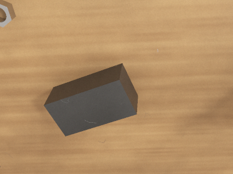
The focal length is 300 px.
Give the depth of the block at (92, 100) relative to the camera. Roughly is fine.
~7 inches
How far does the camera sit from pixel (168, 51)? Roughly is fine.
~7 inches
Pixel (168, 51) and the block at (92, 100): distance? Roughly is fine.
~2 inches
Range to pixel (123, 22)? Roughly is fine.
~7 inches
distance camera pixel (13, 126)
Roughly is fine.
~9 inches
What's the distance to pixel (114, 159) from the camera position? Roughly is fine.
~9 inches
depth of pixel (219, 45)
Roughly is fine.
~7 inches
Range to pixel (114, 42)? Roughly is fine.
~7 inches
